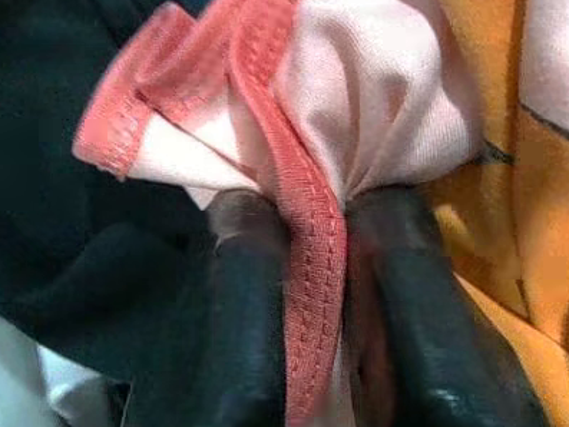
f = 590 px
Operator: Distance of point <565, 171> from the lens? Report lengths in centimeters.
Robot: about 7.2 cm
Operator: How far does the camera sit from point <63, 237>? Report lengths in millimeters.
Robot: about 121 mm
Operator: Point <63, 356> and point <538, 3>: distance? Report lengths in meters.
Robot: about 0.118 m
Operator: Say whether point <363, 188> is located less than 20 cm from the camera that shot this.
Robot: yes
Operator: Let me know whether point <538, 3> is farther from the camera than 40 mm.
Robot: yes
